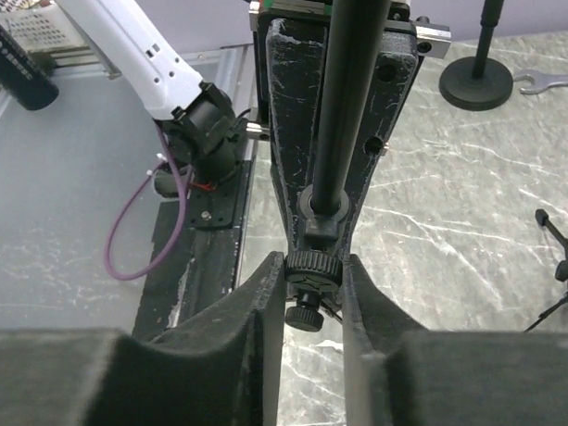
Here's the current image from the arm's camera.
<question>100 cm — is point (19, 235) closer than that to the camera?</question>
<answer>Yes.</answer>
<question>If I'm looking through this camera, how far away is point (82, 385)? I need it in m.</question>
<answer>0.036 m.</answer>
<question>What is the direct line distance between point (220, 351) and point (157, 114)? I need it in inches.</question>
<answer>17.7 in.</answer>
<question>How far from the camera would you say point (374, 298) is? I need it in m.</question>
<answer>0.096 m.</answer>
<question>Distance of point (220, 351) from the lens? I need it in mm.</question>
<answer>64 mm.</answer>
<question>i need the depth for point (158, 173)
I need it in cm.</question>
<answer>64.1 cm.</answer>
